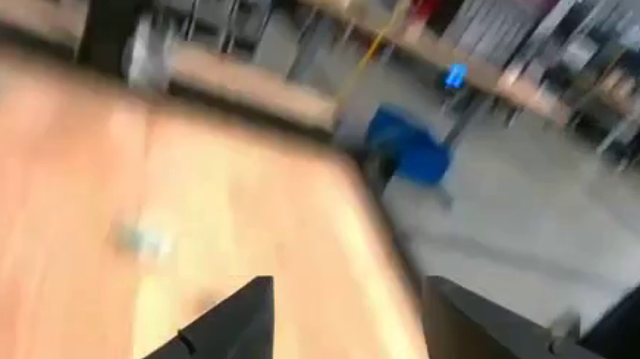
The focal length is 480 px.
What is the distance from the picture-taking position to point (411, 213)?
103.08 inches

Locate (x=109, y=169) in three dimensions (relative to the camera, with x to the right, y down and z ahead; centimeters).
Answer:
(-20.5, -1.0, 45.5)

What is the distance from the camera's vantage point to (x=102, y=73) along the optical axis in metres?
0.570

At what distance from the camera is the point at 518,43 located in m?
2.529

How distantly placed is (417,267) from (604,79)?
506.0 cm

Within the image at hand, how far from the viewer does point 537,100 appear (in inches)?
106.80

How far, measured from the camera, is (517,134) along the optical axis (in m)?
5.301

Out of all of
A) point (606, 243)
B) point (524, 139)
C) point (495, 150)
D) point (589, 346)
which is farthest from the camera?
point (524, 139)

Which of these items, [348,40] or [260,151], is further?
[348,40]

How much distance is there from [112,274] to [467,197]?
3.039 meters

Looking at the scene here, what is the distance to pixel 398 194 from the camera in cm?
273.2

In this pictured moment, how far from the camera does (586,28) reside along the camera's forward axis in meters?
4.541

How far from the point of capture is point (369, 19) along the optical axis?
6.836 ft

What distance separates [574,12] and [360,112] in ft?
8.470

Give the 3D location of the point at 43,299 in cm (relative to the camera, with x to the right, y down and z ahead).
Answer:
(-19.2, 8.3, 31.5)

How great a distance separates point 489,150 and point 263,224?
13.476 ft

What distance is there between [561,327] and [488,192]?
5.076 feet

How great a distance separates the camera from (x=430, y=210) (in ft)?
9.098

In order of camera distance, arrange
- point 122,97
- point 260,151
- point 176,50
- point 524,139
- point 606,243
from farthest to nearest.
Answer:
point 524,139, point 606,243, point 176,50, point 260,151, point 122,97

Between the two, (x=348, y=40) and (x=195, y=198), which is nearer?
(x=195, y=198)

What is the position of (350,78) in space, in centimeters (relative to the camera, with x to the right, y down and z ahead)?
(23.0, -78.0, 376.4)

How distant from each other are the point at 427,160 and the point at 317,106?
2150 millimetres

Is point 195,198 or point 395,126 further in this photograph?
point 395,126
